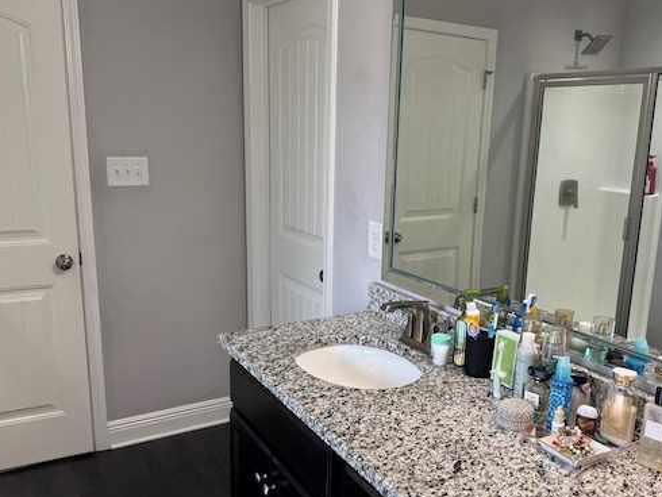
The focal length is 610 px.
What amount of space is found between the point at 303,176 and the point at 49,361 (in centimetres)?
137

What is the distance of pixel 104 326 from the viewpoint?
9.21ft

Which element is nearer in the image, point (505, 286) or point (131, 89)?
point (505, 286)

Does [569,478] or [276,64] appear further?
[276,64]

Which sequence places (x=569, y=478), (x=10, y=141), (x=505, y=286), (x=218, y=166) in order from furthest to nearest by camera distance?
(x=218, y=166) > (x=10, y=141) > (x=505, y=286) > (x=569, y=478)

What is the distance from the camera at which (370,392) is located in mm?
1466

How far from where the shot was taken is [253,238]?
3.04m

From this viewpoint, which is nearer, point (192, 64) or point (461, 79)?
point (461, 79)

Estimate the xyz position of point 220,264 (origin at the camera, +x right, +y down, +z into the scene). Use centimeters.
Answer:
(-54, 8, 305)

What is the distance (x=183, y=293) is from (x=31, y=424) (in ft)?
2.83

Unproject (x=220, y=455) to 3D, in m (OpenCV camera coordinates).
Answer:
(-0.52, 0.98, 2.86)

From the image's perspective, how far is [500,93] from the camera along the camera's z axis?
163 cm

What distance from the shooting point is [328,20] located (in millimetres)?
2254

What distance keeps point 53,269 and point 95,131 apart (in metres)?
0.61

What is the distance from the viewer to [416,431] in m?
1.27

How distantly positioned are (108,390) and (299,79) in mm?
1672

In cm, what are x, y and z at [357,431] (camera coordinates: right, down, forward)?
(6, 38, 126)

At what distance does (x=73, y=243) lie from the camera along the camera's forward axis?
8.73 feet

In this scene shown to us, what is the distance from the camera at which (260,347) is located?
5.77 ft

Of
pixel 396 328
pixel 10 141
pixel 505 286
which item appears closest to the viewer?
pixel 505 286

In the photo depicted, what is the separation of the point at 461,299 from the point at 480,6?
82 cm

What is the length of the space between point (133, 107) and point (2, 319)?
3.44 ft

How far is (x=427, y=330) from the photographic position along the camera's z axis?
5.89 ft
